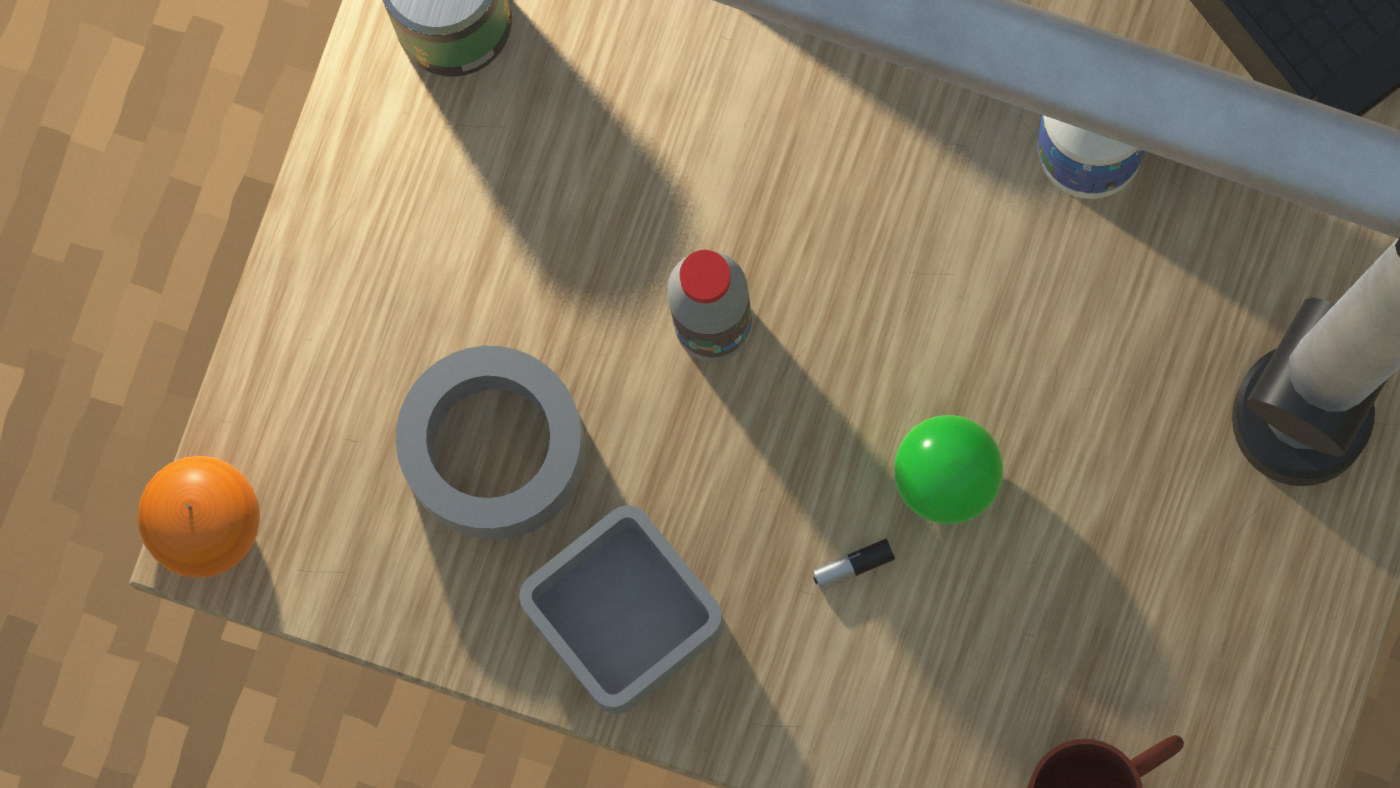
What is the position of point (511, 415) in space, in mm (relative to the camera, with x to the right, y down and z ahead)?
(-117, 13, 2724)

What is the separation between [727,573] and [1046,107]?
0.65m

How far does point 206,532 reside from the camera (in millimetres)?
2651

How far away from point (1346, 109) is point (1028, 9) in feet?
2.11

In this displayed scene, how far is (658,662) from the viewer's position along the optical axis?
104.36 inches

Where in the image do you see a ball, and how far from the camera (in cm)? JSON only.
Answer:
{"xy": [948, 469], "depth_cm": 264.1}

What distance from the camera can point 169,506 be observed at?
2.65 m

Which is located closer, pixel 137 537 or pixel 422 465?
pixel 422 465

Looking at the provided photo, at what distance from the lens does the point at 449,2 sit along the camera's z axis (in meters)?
2.66

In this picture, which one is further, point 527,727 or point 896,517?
point 527,727

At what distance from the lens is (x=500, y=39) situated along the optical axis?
2740 mm

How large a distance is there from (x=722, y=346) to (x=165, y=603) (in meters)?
0.87

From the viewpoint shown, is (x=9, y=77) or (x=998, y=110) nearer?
(x=998, y=110)

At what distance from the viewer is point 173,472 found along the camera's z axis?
2665mm

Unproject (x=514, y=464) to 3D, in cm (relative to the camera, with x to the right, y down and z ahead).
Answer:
(-11.5, 4.4, 271.8)

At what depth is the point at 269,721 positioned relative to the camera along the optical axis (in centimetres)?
339.3

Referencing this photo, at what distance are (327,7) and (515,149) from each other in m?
0.78

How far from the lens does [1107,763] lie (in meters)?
2.66
